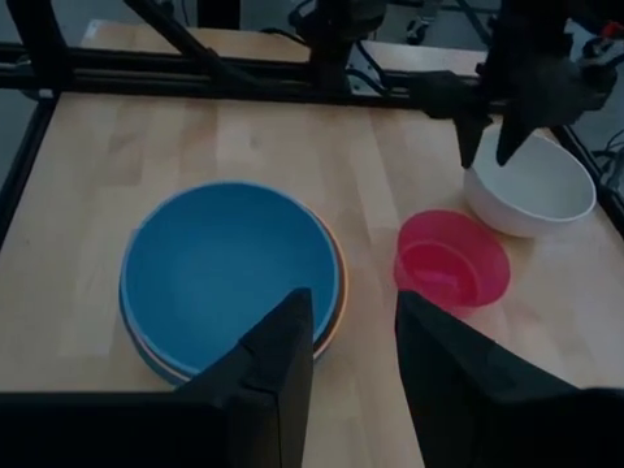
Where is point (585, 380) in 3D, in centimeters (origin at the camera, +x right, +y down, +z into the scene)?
(27.1, 14.5, 41.6)

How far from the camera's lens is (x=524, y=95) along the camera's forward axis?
378 mm

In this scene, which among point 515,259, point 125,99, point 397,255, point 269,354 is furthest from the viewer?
point 125,99

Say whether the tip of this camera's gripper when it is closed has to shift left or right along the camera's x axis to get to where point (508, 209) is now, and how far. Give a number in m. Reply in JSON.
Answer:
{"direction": "right", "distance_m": 0.201}

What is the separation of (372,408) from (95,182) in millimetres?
378

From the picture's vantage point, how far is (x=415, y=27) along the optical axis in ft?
7.844

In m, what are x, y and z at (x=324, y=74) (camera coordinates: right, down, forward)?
(0.017, -0.226, 0.599)

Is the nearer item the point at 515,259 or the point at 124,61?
the point at 515,259

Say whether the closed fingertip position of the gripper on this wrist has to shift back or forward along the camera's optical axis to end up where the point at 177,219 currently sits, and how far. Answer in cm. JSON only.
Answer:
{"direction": "forward", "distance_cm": 20.4}

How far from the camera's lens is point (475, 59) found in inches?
30.07

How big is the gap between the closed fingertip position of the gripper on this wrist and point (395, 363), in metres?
0.313

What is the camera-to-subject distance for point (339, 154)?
56.2cm

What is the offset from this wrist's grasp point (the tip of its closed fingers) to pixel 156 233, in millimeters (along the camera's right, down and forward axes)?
(-122, -20, 194)

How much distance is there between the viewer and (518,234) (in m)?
0.482

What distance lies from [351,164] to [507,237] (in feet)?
0.700

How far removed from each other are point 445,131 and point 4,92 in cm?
60.8

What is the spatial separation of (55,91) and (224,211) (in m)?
0.387

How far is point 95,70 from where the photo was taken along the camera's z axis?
22.46 inches

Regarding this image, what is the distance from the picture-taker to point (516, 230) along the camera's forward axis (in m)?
0.477

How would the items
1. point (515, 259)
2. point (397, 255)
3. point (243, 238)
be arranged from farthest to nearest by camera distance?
1. point (515, 259)
2. point (397, 255)
3. point (243, 238)

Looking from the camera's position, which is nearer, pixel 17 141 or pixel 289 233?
pixel 289 233

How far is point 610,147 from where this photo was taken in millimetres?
1999

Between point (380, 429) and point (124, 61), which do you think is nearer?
point (380, 429)

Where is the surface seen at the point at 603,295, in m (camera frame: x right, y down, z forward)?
(0.337, 0.071, 0.485)

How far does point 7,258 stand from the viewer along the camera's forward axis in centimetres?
40.2

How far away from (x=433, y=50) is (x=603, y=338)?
0.550m

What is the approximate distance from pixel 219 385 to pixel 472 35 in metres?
2.895
